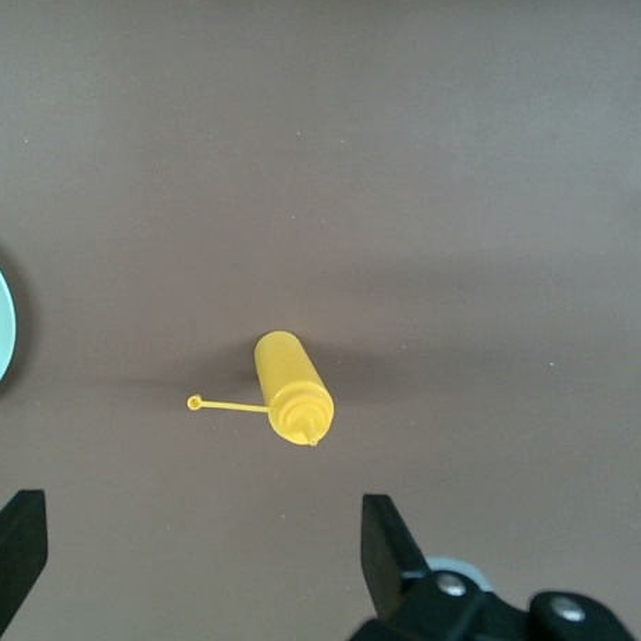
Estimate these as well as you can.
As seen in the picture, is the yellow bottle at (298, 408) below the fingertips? no
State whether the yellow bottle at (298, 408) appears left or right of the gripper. right
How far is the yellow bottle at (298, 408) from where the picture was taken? 374 mm
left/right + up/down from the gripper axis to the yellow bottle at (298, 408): 50 mm to the right and 33 mm down
